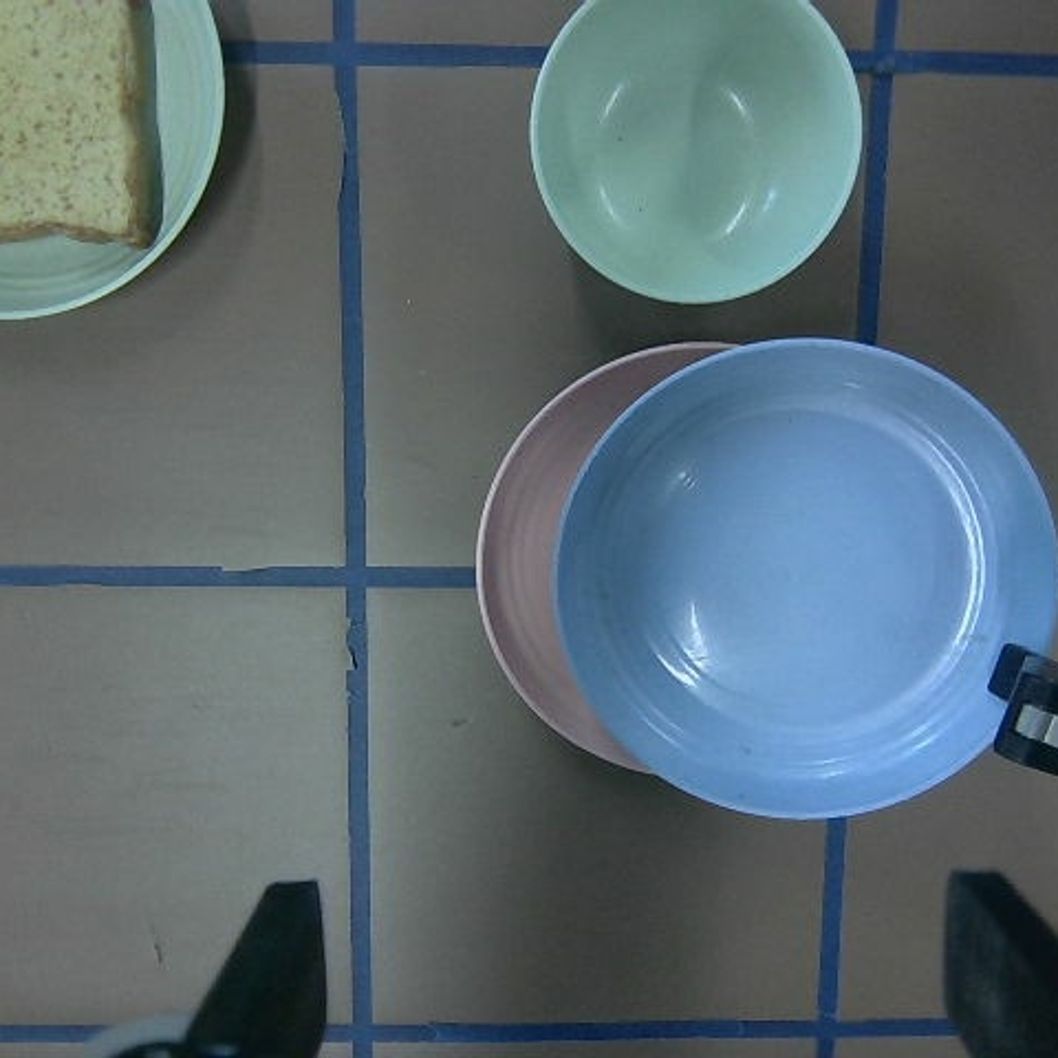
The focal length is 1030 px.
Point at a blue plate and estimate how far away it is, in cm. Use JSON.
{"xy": [810, 538], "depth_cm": 42.1}
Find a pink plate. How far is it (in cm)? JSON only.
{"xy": [538, 468], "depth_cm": 46.9}
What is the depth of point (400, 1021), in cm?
54.2
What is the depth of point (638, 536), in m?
0.42
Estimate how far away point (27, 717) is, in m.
0.50
